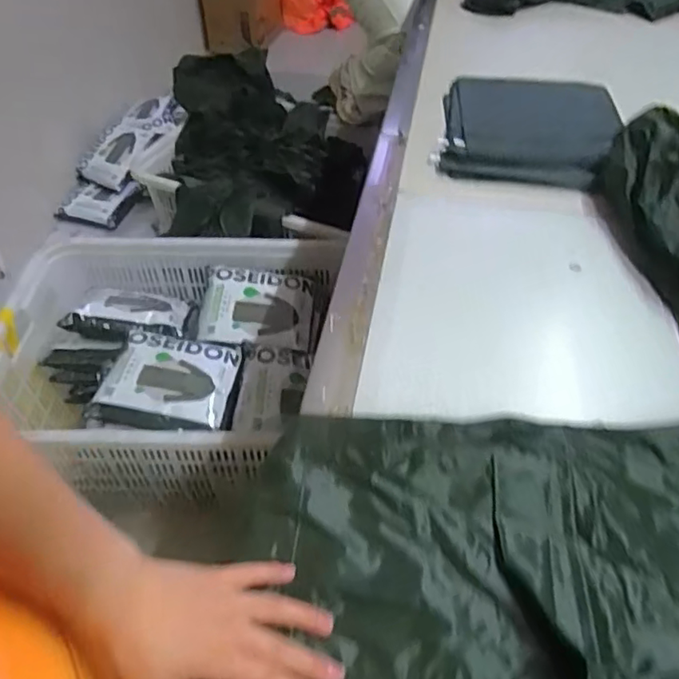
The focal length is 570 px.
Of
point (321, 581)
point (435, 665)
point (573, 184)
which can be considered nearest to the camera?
point (435, 665)

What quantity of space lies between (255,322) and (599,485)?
0.933 m

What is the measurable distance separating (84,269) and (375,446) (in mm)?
1133

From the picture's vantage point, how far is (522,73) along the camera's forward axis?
1.159 meters

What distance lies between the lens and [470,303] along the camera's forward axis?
700 millimetres

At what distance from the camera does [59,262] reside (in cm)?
138.1

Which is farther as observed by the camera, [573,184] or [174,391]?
[174,391]

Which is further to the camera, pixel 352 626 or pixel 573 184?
pixel 573 184

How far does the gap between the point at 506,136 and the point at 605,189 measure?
0.574 feet

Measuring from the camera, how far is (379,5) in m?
1.546

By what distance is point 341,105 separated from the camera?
188.6 cm

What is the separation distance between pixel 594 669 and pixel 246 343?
0.992 meters

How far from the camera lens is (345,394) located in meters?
0.572

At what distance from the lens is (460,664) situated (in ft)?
1.307

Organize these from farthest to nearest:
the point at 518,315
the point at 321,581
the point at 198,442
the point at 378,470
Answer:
the point at 198,442
the point at 518,315
the point at 378,470
the point at 321,581

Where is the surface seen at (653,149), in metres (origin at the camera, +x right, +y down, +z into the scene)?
(0.411, -0.248, 0.750)

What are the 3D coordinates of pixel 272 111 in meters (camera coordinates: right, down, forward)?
(-0.209, -0.714, 1.798)

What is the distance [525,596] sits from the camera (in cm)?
43.8

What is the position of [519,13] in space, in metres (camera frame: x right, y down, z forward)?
(0.423, -0.765, 1.349)

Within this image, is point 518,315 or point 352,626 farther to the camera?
point 518,315

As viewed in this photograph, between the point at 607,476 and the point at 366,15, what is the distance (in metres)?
1.509

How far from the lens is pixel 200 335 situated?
4.315 ft

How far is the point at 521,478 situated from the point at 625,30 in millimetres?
1192
